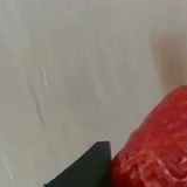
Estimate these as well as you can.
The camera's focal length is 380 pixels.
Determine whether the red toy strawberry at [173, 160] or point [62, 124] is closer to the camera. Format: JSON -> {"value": "red toy strawberry at [173, 160]"}
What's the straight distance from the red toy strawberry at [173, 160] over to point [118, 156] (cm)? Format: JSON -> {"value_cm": 1.5}
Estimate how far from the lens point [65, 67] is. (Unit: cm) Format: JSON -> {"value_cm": 13.3}
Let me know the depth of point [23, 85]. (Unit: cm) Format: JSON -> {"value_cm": 13.5}
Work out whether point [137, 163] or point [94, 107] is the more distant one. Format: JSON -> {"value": "point [94, 107]"}
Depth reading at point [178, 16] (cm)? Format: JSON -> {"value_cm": 12.7}
